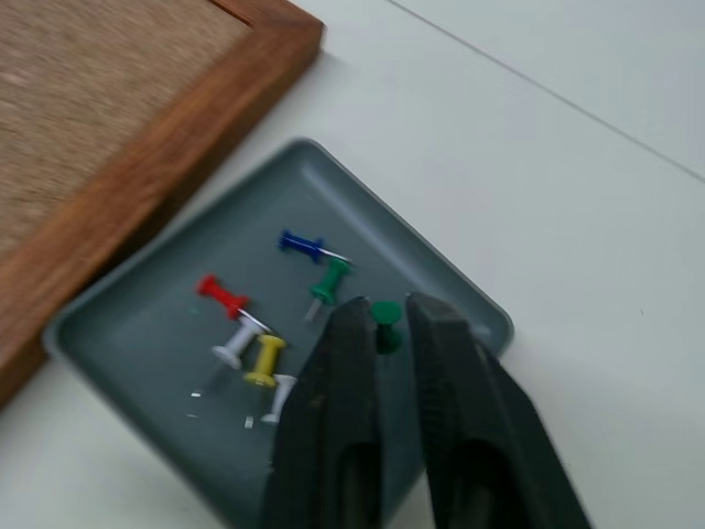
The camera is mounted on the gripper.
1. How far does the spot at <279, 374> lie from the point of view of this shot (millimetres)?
121 mm
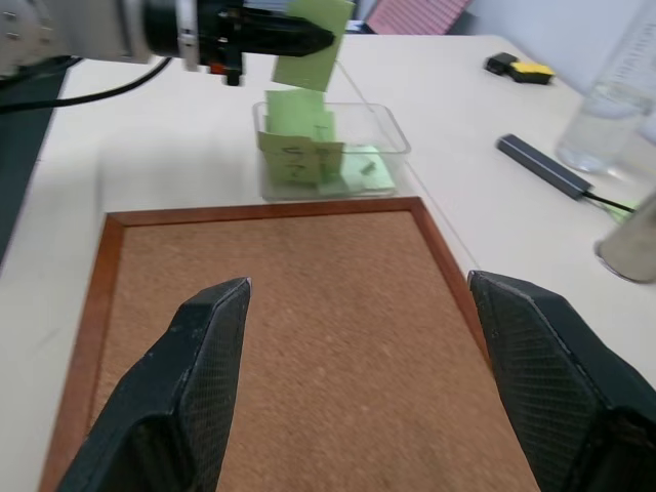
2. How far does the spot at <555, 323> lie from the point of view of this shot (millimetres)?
70 mm
